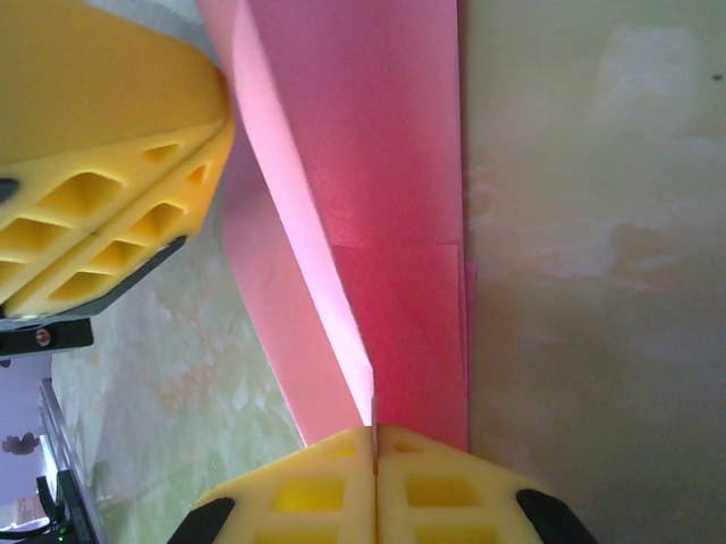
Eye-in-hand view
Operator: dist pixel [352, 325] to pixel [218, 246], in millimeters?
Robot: ~92 millimeters
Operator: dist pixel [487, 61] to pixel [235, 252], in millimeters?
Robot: ~107 millimeters
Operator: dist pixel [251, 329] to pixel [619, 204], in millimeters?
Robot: ~119 millimeters
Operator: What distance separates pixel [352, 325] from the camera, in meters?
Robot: 0.10 meters.
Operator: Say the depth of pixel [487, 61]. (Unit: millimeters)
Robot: I'd say 82 millimeters.
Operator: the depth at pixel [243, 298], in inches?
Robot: Looks like 6 inches.
